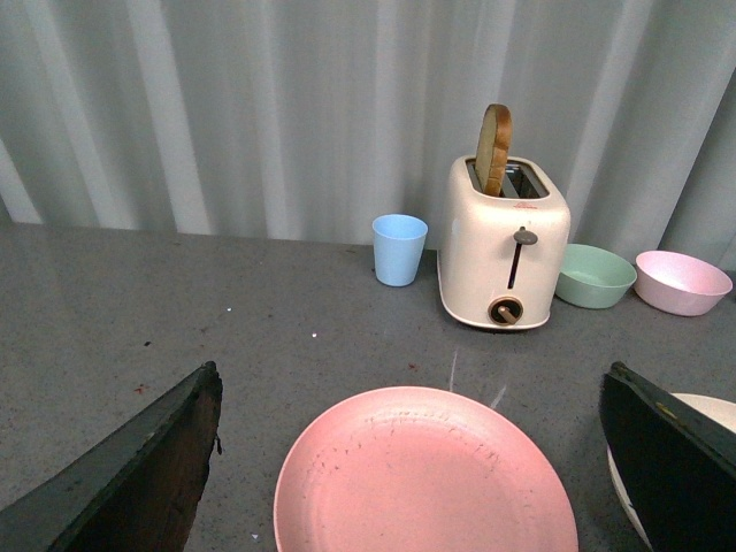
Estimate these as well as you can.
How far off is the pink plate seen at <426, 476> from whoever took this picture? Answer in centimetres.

The pink plate seen at <426, 476> has a depth from the camera of 40 centimetres.

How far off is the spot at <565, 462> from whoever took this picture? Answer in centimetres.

The spot at <565, 462> has a depth from the camera of 42 centimetres.

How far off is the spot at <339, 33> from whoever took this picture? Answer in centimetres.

The spot at <339, 33> has a depth from the camera of 62 centimetres.

